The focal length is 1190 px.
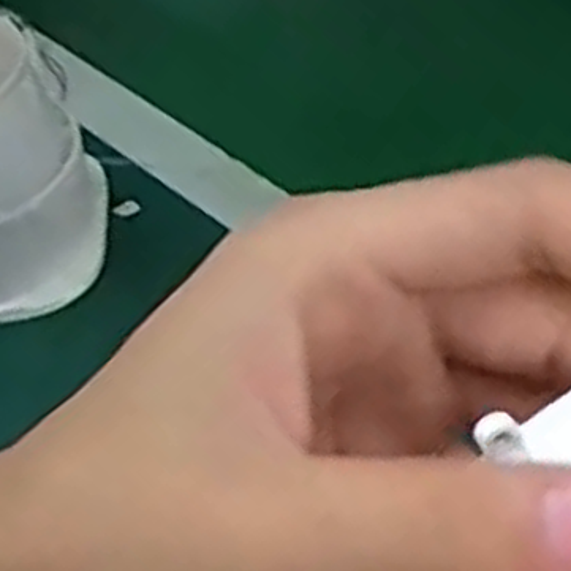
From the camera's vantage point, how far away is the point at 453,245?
0.626 ft

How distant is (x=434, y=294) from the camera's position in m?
0.199

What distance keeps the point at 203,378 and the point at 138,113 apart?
51.4 cm

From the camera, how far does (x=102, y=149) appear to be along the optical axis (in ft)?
2.037

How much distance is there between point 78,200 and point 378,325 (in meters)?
0.383

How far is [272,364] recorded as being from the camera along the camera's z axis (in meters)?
0.192

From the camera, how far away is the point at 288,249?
0.639 ft

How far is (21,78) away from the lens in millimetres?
525

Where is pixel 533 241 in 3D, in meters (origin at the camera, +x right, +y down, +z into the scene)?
(0.039, -0.007, 0.190)

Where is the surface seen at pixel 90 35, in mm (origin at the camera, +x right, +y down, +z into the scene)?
(-155, -198, 967)

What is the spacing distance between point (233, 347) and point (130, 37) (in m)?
0.900

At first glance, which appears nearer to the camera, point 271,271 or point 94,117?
point 271,271

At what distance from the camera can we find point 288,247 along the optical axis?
0.639 feet

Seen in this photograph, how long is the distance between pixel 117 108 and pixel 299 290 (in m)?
0.510

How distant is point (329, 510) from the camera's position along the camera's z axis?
0.578ft

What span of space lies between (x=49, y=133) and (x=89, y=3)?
47.4cm

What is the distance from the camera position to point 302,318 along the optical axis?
19.2cm

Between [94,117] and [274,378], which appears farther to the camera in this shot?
[94,117]

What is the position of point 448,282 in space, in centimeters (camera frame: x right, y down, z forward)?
(2.7, 0.0, 19.6)
